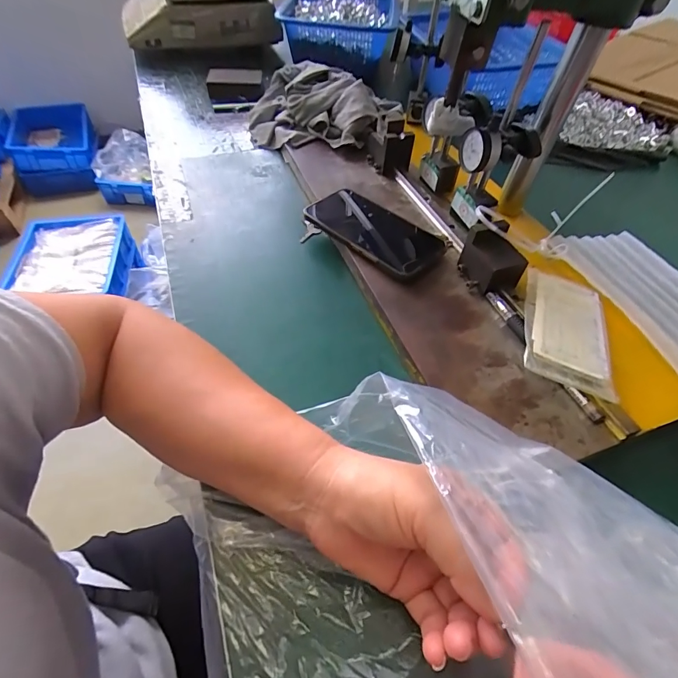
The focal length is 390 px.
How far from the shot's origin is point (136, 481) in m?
1.04

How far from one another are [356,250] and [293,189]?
18.7 centimetres

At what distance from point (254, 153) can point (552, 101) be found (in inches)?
16.45

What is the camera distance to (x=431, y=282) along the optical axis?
0.41 metres

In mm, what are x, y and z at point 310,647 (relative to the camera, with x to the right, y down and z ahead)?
(-16, 179, 229)

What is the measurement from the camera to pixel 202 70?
0.80 metres

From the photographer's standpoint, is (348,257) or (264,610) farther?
(348,257)

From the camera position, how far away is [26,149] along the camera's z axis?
188.4 centimetres

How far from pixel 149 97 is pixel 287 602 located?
3.204ft

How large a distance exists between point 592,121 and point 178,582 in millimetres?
901

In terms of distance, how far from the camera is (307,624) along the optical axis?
236 millimetres

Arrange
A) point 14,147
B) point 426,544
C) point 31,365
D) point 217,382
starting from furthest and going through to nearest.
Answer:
point 14,147 → point 217,382 → point 31,365 → point 426,544

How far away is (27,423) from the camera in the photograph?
0.23m

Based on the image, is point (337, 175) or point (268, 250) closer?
point (268, 250)

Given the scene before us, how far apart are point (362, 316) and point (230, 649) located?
0.28 m

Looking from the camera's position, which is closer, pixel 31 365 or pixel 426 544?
pixel 426 544

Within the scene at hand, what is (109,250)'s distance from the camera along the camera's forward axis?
1367 millimetres

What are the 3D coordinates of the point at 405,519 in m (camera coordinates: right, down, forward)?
(0.034, 0.094, 0.204)

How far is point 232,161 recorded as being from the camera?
59.2cm

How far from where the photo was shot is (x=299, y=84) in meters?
0.62

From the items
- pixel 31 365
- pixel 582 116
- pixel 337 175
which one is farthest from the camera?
pixel 582 116

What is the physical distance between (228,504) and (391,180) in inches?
17.72

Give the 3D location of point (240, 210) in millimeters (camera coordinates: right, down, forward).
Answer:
(-131, -171, 523)
